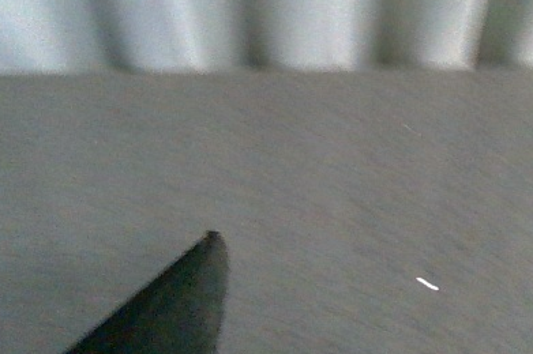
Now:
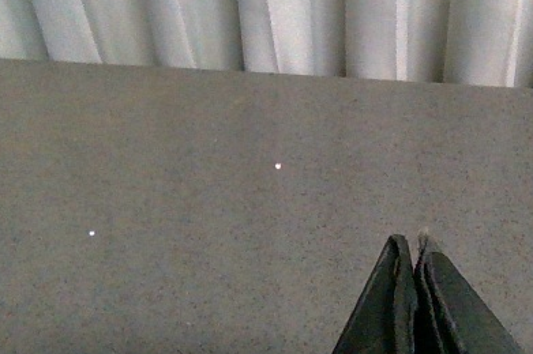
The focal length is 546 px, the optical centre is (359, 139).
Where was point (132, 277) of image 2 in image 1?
out of view
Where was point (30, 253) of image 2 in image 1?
out of view
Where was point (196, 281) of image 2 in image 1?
out of view
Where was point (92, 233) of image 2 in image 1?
out of view
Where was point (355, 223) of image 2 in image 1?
out of view
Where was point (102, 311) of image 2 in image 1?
out of view
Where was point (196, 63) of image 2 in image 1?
out of view
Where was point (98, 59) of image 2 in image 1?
out of view
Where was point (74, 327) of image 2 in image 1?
out of view
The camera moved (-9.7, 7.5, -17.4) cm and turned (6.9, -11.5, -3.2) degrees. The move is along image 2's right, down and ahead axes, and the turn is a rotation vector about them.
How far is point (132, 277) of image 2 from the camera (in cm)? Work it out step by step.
Match in image 1: out of view, so can't triangulate
Estimated depth ≈ 41.6 cm
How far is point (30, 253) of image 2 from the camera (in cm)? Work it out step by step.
Match in image 1: out of view, so can't triangulate
Estimated depth ≈ 43.5 cm
